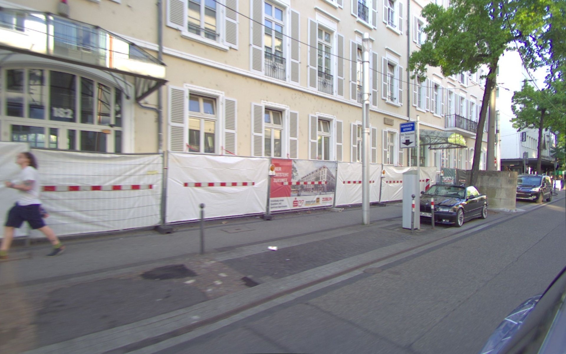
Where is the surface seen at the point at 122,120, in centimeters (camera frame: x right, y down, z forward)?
(-417, -135, 777)

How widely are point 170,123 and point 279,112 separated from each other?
180 inches

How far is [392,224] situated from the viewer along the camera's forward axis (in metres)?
9.00

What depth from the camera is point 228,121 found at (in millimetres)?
9699

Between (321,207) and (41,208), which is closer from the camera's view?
(41,208)

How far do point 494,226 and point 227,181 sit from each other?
8340 mm

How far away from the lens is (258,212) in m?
10.4

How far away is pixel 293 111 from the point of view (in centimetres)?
1163

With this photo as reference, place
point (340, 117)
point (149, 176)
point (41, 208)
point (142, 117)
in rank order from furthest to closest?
point (340, 117), point (142, 117), point (149, 176), point (41, 208)

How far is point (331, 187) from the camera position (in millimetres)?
11910

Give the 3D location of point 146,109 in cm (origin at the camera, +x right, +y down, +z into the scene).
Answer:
(-365, -172, 807)

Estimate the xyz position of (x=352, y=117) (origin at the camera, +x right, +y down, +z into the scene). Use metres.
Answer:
(3.54, -2.62, 14.23)

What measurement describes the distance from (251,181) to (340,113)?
6.44 meters

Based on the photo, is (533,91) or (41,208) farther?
(533,91)

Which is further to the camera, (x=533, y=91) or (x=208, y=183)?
(x=533, y=91)

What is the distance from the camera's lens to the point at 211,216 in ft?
27.8

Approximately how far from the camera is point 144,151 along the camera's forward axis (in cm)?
801

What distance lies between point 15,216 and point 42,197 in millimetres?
504

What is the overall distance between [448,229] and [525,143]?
137 feet

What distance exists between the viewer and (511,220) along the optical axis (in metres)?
10.3

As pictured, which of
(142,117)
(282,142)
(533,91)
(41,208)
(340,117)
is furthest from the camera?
(533,91)

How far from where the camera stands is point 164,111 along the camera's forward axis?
8.40 meters

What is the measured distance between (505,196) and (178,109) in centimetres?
1513
